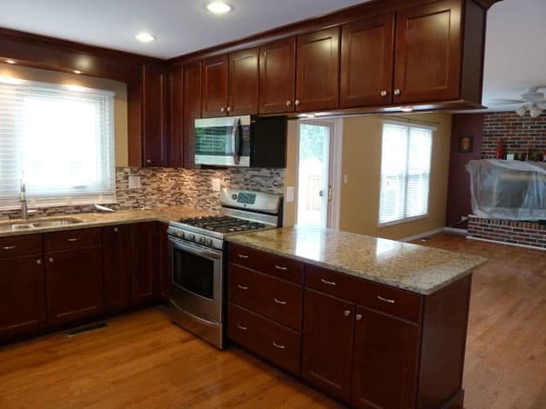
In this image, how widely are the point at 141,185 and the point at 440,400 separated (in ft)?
10.7

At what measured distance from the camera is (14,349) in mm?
3029

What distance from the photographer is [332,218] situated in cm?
550

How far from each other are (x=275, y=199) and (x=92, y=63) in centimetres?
195

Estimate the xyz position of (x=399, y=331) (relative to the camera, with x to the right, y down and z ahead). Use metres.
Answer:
(0.62, 0.62, 2.02)

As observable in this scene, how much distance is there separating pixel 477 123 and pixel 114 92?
21.7 ft

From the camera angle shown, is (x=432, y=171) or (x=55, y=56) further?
(x=432, y=171)

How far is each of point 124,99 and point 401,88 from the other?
9.09 feet

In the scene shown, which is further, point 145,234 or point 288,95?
point 145,234

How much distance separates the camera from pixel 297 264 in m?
2.50

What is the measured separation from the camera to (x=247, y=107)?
3.25 m

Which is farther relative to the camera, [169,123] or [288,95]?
[169,123]

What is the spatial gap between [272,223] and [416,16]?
1.81m

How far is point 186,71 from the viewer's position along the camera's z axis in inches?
152

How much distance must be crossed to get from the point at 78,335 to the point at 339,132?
147 inches

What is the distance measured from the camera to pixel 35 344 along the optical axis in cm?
310

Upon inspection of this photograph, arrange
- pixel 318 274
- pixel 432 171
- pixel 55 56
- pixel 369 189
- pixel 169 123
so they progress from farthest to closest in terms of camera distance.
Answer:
pixel 432 171 > pixel 369 189 > pixel 169 123 > pixel 55 56 > pixel 318 274

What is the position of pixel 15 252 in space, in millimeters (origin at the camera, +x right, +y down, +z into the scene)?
(-1852, 343, 2975)

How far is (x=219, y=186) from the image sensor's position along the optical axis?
3.98 meters

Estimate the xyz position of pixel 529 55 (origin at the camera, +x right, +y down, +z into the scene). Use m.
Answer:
(2.36, -1.37, 3.82)

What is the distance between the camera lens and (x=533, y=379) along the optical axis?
2777 mm

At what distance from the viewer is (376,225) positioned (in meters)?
6.22

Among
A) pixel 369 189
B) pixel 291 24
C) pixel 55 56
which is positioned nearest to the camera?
pixel 291 24
